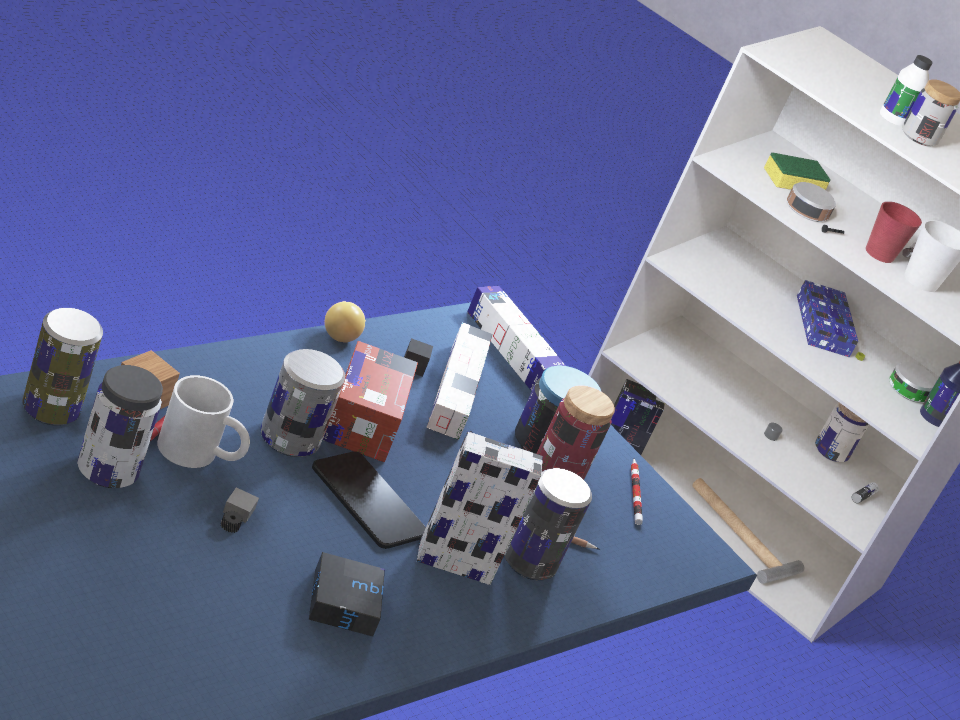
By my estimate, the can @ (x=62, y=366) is 2.04 m from the camera.
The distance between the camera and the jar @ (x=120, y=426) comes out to 1.99 m.
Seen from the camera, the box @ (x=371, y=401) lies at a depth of 2.22 m.
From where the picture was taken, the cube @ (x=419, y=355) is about 2.40 m away.
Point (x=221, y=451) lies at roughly 2.12 m from the camera.
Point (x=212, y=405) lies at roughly 2.14 m from the camera.
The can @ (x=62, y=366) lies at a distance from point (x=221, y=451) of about 0.20 m.
